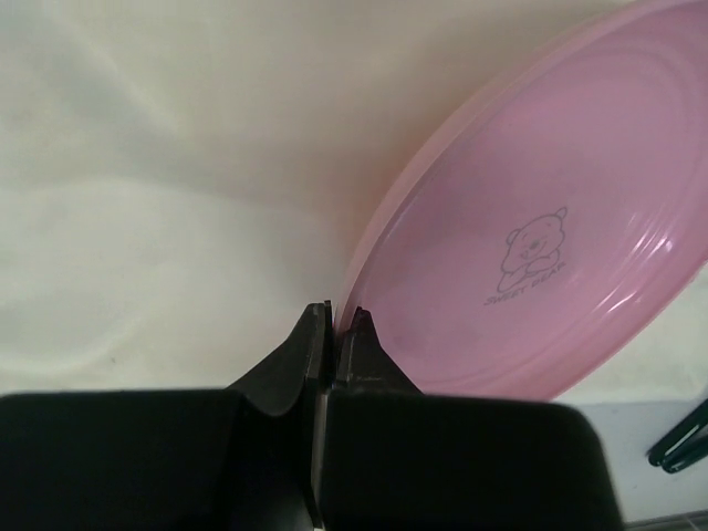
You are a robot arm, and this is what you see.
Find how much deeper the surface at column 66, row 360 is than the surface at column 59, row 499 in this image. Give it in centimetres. 16.9
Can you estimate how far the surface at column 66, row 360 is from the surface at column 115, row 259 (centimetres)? 6.0
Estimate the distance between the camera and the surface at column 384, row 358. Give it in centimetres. 9.8
